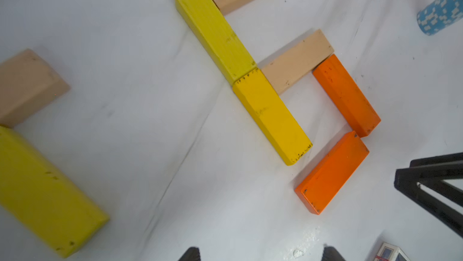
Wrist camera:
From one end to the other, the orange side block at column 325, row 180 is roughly 9.0 centimetres.
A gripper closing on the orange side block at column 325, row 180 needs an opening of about 3.2 centimetres.
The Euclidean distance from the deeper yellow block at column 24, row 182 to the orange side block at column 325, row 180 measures 22.6 centimetres.
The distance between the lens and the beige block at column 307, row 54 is 21.4 centimetres.
